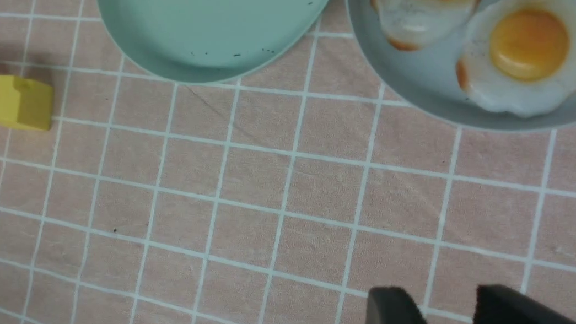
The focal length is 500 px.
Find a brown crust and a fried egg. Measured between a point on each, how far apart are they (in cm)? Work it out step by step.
Brown crust: at (462, 77), depth ~ 28.6 cm
Fried egg: at (518, 64), depth ~ 27.5 cm
Offset in the image plane ~ 2.6 cm
Depth offset = 28.6 - 27.5 = 1.1 cm
Straight-line distance = sqrt(offset in the image plane**2 + depth offset**2) = sqrt(2.6**2 + 1.1**2) = 2.8 cm
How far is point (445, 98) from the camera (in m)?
0.29
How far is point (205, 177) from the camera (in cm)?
35.0
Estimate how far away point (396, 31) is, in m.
0.30
